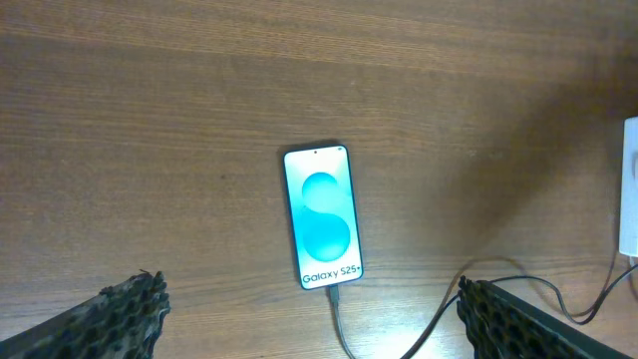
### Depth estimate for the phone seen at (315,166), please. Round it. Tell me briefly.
Roughly 36 cm from the viewpoint.

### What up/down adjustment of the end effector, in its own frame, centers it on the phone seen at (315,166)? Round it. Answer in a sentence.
It's 7 cm down.

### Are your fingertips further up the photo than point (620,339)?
Yes.

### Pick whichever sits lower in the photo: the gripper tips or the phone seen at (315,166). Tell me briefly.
In the photo, the gripper tips appear lower than the phone seen at (315,166).

